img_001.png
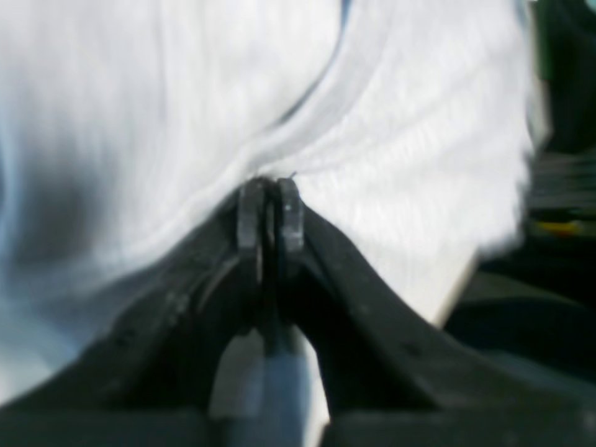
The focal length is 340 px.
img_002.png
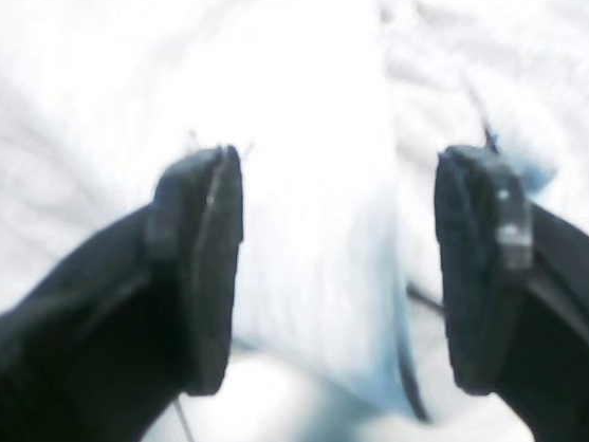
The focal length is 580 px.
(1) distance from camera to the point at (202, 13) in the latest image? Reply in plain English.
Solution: The point at (202, 13) in the latest image has a depth from the camera of 9.1 inches.
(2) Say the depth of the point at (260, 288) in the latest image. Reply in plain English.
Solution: The distance from the camera to the point at (260, 288) in the latest image is 8.3 inches.
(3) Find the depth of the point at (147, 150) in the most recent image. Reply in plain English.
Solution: The range from the camera to the point at (147, 150) in the most recent image is 8.2 inches.
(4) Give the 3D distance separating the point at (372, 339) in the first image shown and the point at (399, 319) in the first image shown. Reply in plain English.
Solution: The point at (372, 339) in the first image shown and the point at (399, 319) in the first image shown sit about 0.3 inches from each other.
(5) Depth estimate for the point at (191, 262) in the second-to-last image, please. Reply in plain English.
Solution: Relative to the camera, the point at (191, 262) in the second-to-last image sits at a depth of 3.2 inches.
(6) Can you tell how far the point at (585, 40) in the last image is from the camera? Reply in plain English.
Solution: From the lens, the point at (585, 40) in the last image is about 10.2 inches away.
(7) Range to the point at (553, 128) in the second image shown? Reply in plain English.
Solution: From the lens, the point at (553, 128) in the second image shown is about 9.7 inches away.
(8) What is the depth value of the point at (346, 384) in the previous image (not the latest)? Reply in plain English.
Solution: The z-distance from the camera to the point at (346, 384) in the previous image (not the latest) is 2.8 inches.
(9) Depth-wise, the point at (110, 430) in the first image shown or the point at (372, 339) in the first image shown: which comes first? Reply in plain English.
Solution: The point at (110, 430) in the first image shown and the point at (372, 339) in the first image shown differ in depth, and the closer of them is the point at (110, 430) in the first image shown.
